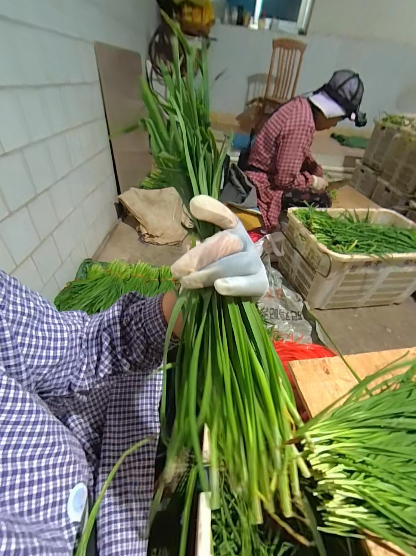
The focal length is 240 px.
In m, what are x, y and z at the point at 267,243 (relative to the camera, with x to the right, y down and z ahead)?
(0.348, -0.205, 1.430)

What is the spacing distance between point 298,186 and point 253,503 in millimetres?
1464

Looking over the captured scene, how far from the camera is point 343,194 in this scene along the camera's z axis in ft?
5.502

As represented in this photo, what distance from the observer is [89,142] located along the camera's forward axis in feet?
4.044

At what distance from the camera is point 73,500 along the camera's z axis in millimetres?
223

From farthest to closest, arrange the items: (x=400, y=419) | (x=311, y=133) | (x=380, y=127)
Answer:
(x=380, y=127), (x=311, y=133), (x=400, y=419)

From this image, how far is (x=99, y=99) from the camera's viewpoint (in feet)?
4.226

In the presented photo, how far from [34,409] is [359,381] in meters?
0.593

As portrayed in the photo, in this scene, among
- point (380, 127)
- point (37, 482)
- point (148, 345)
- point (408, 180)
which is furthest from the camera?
point (380, 127)

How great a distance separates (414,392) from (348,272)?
634 millimetres

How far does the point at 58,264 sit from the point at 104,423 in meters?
0.831

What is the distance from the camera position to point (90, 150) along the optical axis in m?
1.263

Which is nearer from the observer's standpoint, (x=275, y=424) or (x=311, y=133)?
(x=275, y=424)

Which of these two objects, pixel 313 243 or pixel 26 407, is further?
pixel 313 243

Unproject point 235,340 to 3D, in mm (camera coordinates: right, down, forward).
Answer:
(26, 57, 224)

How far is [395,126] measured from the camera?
1.976 meters

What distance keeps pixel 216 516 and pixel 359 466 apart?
305 millimetres

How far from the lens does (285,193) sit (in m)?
1.416

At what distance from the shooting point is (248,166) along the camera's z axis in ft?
4.659

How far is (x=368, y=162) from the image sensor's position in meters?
2.220

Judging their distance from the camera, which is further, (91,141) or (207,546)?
(91,141)

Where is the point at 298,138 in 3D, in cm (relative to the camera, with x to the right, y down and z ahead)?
(45.7, -70.1, 123.3)

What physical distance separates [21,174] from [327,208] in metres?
1.371
